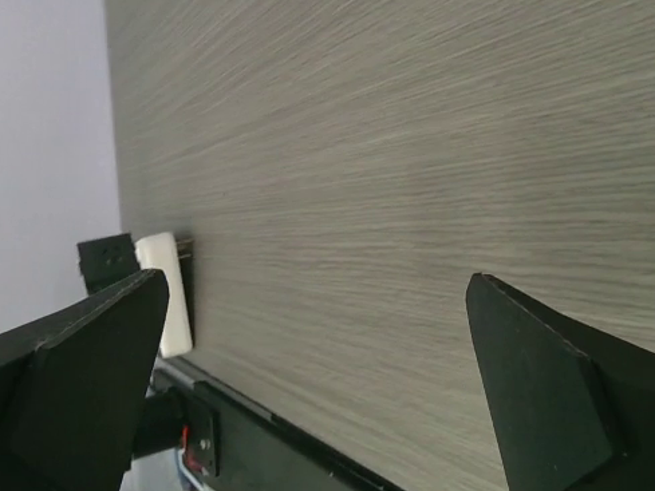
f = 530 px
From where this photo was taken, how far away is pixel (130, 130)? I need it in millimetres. 686 millimetres
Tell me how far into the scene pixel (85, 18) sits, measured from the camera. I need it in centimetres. 79.4 centimetres
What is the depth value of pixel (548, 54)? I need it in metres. 0.195 metres
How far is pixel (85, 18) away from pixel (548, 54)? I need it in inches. 31.8 inches
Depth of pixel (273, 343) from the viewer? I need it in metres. 0.411 metres
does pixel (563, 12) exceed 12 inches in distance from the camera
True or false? False
